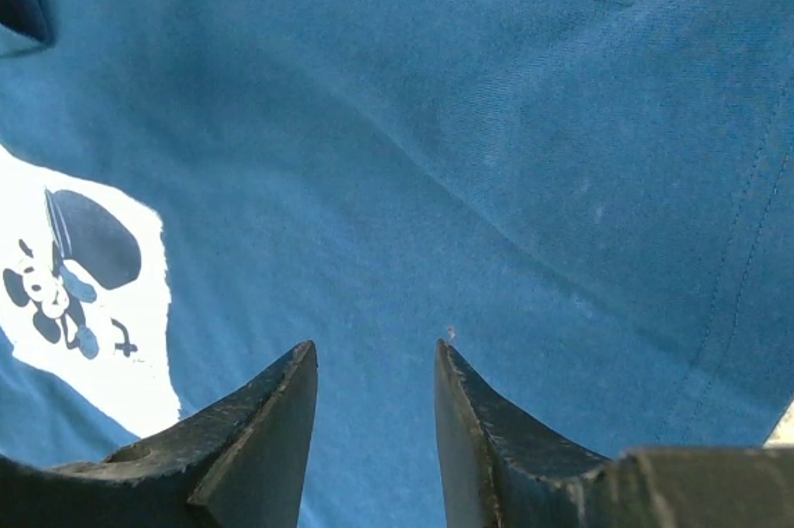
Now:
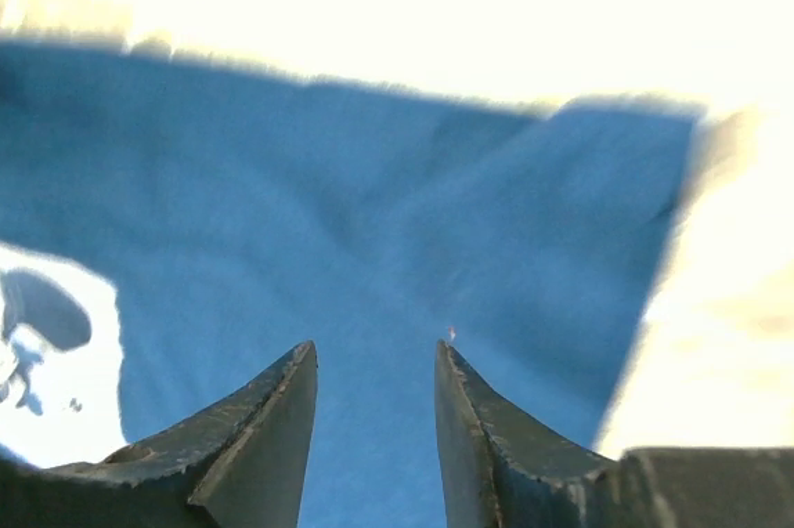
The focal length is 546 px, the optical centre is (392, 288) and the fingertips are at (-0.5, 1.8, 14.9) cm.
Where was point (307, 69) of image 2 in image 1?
out of view
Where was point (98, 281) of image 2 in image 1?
[144, 207]
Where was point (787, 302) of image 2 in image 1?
out of view
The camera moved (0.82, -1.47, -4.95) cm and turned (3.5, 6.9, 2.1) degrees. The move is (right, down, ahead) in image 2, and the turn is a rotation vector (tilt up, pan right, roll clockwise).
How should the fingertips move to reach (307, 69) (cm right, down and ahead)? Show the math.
Same point in image 1: out of view, so can't triangulate
Depth ≈ 22.1 cm
Right of the camera = (x − centre x) × depth ÷ focal length = (307 − 392) × 22.1 ÷ 546 = -3.4 cm
Down from the camera = (y − centre y) × depth ÷ focal length = (69 − 288) × 22.1 ÷ 546 = -8.9 cm
Offset = (right, down, depth) − fingertips = (-3.4, -8.9, 22.1) − (-0.5, 1.8, 14.9) = (-2.9, -10.7, 7.2) cm
Between the fingers? no
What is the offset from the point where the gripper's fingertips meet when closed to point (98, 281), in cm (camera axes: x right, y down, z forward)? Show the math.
Same point in image 1: (144, 207)
Lens distortion: small
Corrected for the turn = (144, 207) rotated by (-3.5, -6.9, -2.1) degrees = (59, 248)
Parallax in x = 59 − 98 = -39 px
Pixels from centre = 59 − 392 = -333 px
Depth = (focal length × move right − pixels from centre × move ahead) ÷ parallax = (546 × 0.82 − (-333) × (-4.95)) ÷ (-39) = (447.72 − 1648.35) ÷ (-39) = -1200.63 ÷ (-39) = 30.8 cm
Right of the camera = (x − centre x) × depth ÷ focal length = (98 − 392) × 30.8 ÷ 546 = -16.6 cm
Down from the camera = (y − centre y) × depth ÷ focal length = (281 − 288) × 30.8 ÷ 546 = -0.4 cm
Offset = (right, down, depth) − fingertips = (-16.6, -0.4, 30.8) − (-0.5, 1.8, 14.9) = (-16.1, -2.2, 15.9) cm
Between the fingers? no
